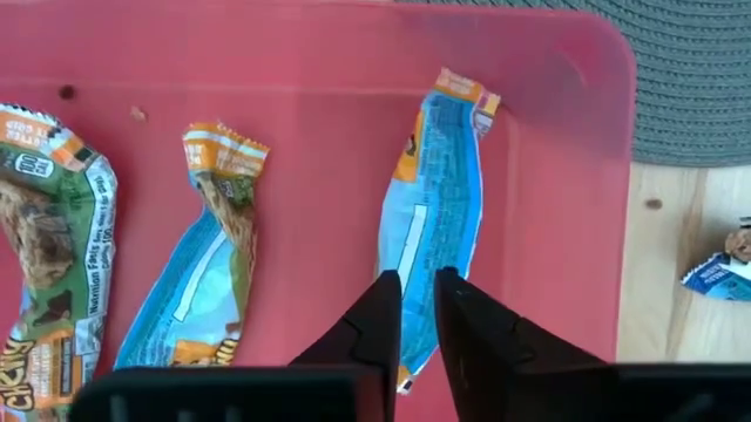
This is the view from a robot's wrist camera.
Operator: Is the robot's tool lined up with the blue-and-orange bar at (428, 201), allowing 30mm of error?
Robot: Yep.
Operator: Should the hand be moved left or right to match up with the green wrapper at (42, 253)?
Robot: Left.
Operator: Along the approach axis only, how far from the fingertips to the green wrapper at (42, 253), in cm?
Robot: About 2.9cm.
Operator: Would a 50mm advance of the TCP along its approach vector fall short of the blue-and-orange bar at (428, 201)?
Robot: Nope.
